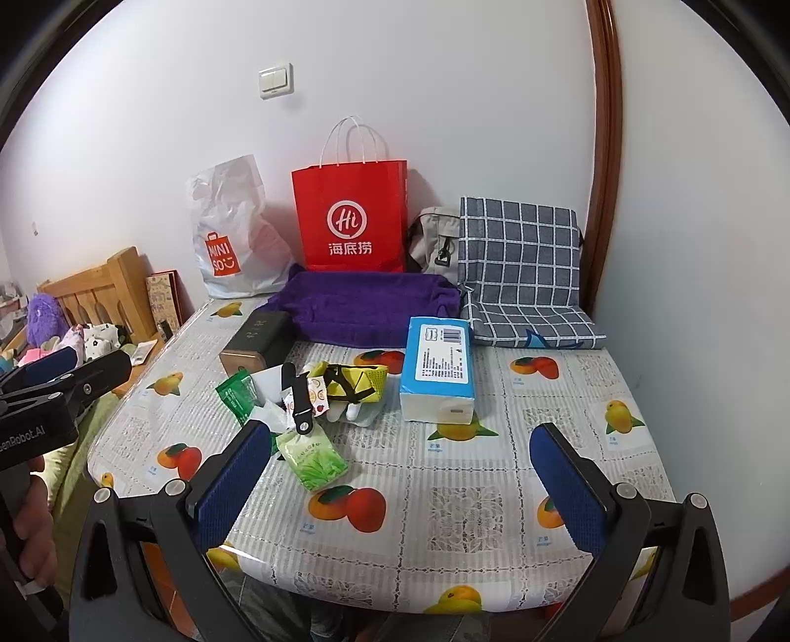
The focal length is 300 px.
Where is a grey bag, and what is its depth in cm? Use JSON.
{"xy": [434, 232], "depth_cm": 61.7}
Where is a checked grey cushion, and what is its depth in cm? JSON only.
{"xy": [519, 250], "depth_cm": 55.2}
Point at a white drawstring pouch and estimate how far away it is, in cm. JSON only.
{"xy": [242, 257], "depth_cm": 56.7}
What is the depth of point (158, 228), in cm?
72.6
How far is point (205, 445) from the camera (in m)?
0.333
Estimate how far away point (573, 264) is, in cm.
55.4
